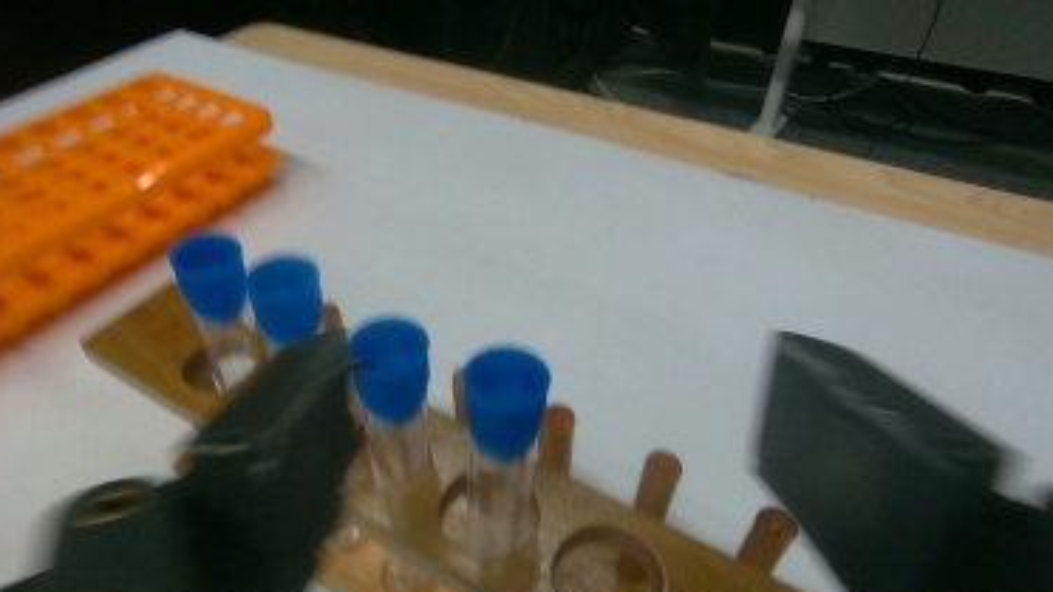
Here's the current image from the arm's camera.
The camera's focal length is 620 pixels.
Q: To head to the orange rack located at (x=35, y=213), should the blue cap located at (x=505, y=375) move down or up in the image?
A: up
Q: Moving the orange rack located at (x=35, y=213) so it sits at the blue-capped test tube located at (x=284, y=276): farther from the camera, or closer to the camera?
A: closer
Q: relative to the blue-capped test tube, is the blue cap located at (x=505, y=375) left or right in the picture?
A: right
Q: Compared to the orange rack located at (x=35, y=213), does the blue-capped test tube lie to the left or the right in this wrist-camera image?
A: right
